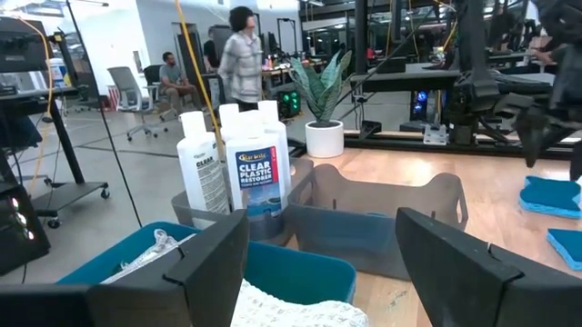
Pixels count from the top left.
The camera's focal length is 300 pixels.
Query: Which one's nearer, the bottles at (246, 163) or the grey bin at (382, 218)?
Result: grey bin
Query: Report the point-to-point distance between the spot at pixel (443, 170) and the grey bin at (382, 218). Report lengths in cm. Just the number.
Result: 36.8
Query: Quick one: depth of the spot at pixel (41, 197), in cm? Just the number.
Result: 244.5
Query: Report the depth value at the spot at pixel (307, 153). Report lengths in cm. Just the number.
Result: 74.8
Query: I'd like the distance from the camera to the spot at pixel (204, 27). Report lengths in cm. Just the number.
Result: 500.2
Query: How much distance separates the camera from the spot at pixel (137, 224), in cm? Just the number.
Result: 215.8
